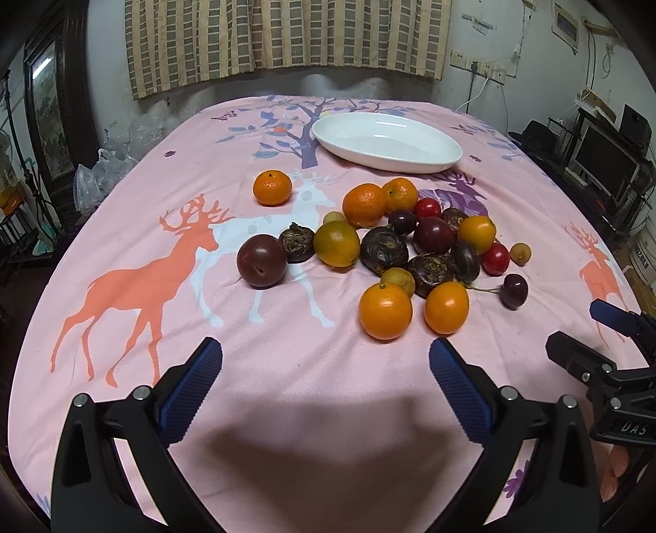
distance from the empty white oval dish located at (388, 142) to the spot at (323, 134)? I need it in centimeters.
12.0 centimetres
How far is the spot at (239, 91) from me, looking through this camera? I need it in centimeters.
89.7 centimetres
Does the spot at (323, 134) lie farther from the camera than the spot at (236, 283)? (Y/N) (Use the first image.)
Y
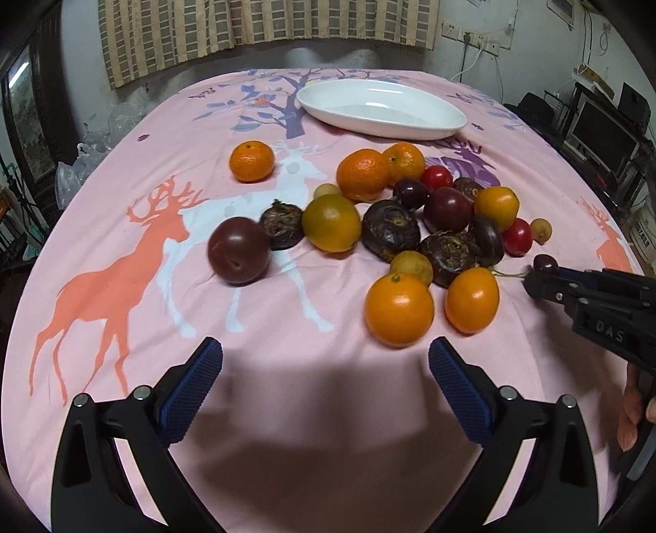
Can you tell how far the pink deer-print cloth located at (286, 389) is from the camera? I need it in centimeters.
11.9 centimetres
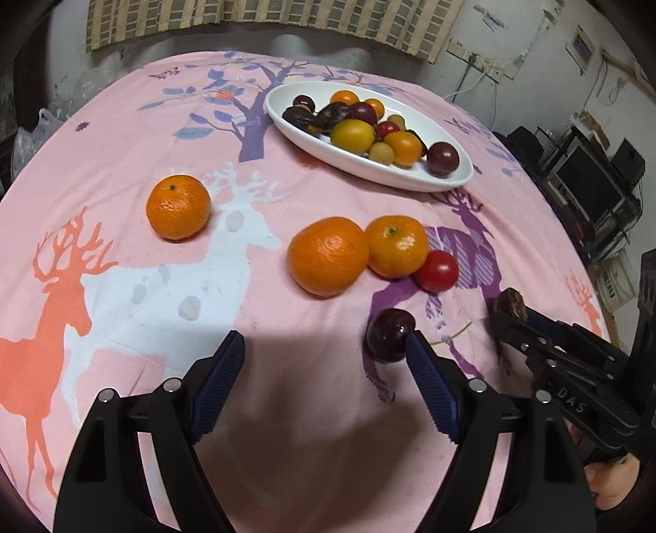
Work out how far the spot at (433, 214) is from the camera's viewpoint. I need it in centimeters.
20.5 centimetres
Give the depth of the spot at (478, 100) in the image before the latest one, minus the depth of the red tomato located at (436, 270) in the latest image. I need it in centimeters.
30.4 centimetres
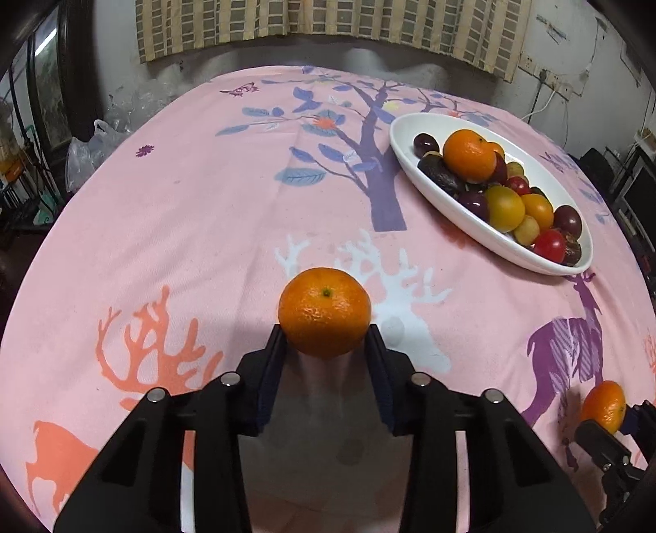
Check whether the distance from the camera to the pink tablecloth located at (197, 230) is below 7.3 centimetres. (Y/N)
N
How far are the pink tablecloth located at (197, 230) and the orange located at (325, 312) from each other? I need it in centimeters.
11.4 centimetres
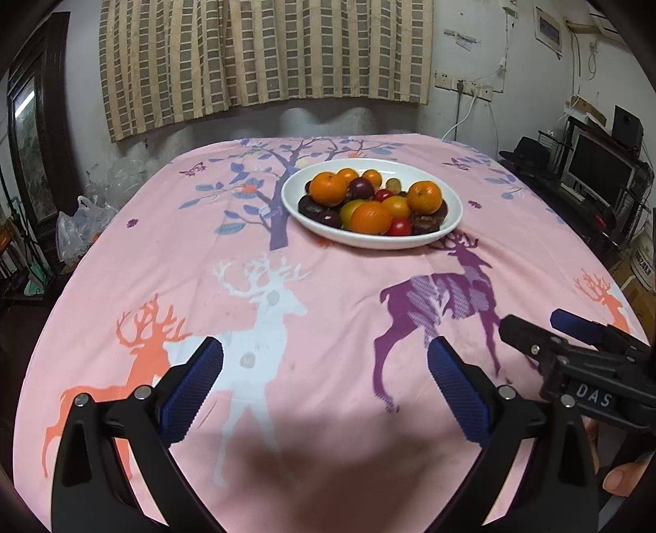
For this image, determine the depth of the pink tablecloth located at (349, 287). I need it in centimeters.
24.2 centimetres
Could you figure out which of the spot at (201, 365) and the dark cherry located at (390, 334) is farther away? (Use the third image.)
The dark cherry located at (390, 334)
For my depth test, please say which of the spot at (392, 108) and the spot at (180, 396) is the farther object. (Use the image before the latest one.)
The spot at (392, 108)
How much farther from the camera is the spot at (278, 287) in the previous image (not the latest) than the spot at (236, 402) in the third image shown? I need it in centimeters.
3.7 centimetres
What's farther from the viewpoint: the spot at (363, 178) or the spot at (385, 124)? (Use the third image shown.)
The spot at (385, 124)
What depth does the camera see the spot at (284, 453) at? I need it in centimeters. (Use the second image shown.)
9.8 centimetres
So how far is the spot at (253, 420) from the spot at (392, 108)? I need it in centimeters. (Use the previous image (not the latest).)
39.5 centimetres
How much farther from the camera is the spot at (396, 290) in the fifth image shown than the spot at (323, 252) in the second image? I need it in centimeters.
6.6 centimetres
